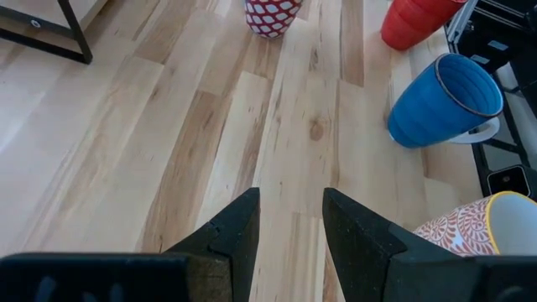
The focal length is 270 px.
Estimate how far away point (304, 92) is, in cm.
36.4
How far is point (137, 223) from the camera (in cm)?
24.0
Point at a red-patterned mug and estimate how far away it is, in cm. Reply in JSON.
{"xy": [271, 13], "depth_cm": 35.0}
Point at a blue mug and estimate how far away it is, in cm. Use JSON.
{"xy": [450, 101], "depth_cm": 28.0}
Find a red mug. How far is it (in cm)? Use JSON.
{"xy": [416, 17], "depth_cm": 40.5}
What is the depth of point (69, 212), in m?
0.230
